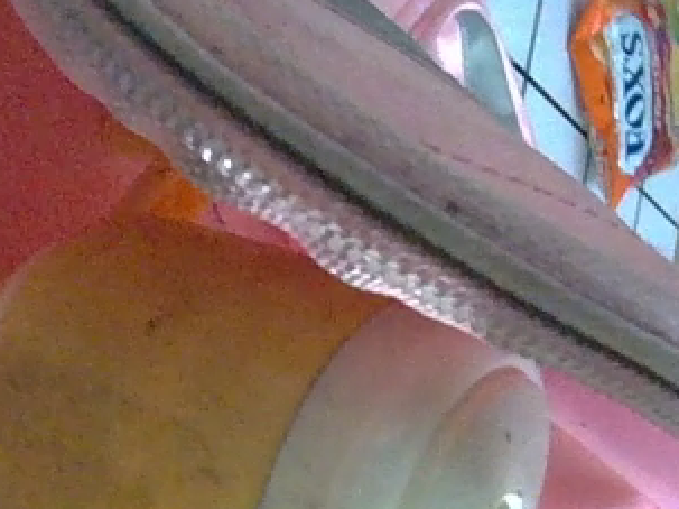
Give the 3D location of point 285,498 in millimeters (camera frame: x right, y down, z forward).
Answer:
(-5, 25, 88)

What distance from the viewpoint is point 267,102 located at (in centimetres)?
7.6

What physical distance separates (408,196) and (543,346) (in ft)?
0.061

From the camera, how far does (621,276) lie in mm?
80

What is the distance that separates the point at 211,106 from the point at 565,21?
1.684ft

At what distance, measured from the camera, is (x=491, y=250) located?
7.8cm

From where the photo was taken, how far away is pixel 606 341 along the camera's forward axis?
8.1 cm

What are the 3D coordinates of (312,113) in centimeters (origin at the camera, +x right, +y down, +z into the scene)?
(-0.2, -1.2, 7.6)

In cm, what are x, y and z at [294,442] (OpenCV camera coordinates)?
(-0.5, 1.9, 8.9)

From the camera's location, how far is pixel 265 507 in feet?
0.289

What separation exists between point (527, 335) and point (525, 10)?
46.0cm

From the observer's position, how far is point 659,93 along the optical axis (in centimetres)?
58.9

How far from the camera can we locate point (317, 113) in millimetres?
77

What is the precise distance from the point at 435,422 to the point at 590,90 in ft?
1.652

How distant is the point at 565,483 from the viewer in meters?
0.127

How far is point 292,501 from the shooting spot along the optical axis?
0.286ft

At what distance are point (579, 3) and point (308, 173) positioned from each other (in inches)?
20.88
